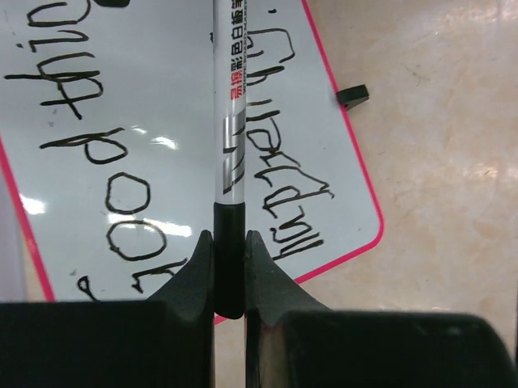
> Give the distance from the end effector fingertips to the marker at (229, 35). In mm, please. Tell me briefly.
Estimated at 80 mm.
